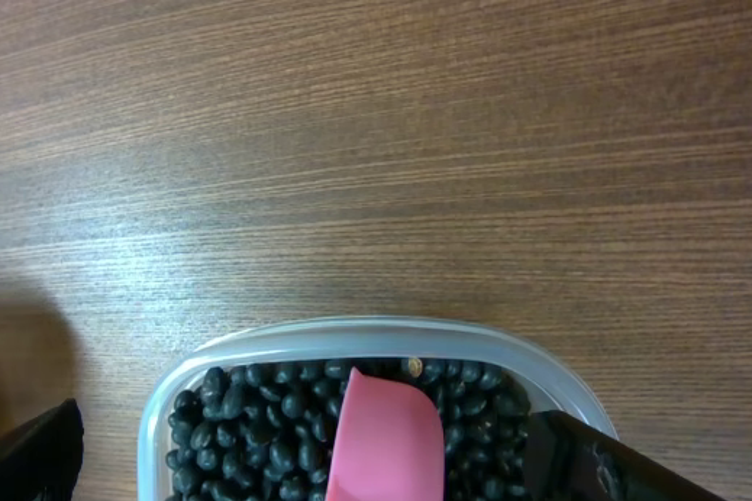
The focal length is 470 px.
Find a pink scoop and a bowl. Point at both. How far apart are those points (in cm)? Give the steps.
Pink scoop: pixel (389, 453), depth ≈ 14.3 cm
Bowl: pixel (336, 338), depth ≈ 15.7 cm
Offset across the image ≈ 3.7 cm
Depth offset = 15.7 - 14.3 = 1.4 cm
Distance = sqrt(offset across the image^2 + depth offset^2) = sqrt(3.7^2 + 1.4^2) = 4.0 cm
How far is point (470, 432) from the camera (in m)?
0.177
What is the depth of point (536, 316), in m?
0.203
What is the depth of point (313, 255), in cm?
23.8
